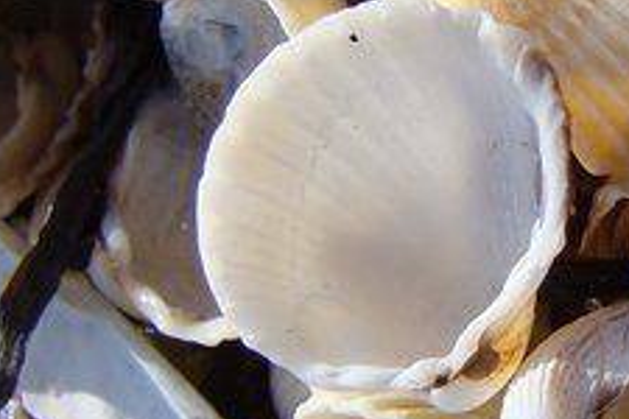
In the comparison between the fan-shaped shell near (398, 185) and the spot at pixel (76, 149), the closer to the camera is the fan-shaped shell near (398, 185).
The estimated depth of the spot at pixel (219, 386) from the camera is 24 centimetres.
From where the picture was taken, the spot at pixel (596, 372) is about 19 centimetres away.
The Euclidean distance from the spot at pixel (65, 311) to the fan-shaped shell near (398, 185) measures 4 centimetres.
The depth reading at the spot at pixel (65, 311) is 24 centimetres.
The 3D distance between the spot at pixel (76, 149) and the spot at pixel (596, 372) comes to 7 centimetres.
